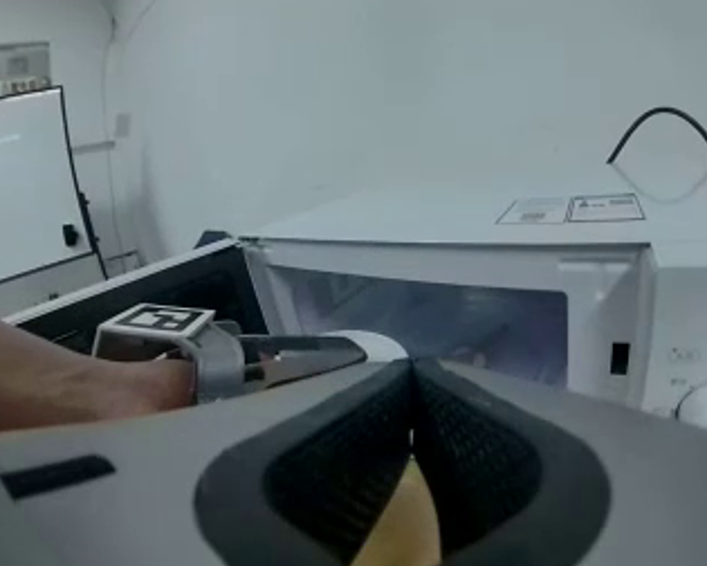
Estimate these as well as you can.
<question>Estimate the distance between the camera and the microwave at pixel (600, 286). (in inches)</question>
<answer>5.7 inches</answer>
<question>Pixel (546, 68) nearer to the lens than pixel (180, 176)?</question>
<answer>yep</answer>
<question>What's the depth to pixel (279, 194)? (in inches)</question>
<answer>45.3 inches</answer>
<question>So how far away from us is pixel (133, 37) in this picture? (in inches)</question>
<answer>60.1 inches</answer>
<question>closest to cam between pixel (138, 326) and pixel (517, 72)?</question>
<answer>pixel (138, 326)</answer>
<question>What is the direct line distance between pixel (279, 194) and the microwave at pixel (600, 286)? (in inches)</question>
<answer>44.1 inches</answer>
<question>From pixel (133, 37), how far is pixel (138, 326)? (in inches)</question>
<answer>88.4 inches</answer>
